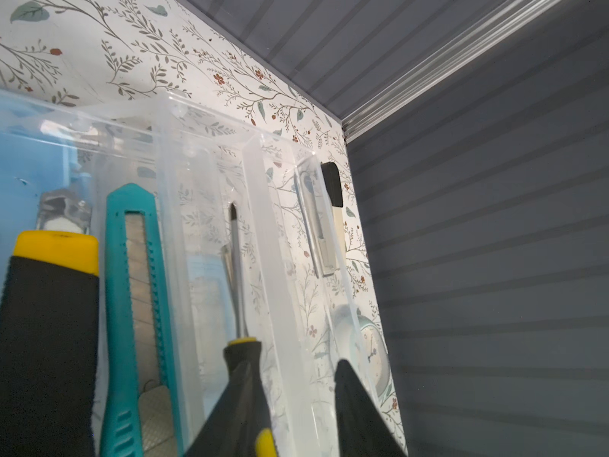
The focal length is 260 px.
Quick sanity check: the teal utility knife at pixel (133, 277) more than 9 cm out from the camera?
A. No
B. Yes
B
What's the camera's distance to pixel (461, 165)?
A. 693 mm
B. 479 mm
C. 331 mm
B
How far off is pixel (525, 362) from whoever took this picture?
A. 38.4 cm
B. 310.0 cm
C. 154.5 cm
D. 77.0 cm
A
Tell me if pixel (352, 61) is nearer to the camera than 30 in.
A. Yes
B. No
A
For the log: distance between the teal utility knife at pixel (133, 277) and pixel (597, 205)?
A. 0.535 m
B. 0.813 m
A
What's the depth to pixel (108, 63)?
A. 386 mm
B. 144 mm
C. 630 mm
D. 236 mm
D
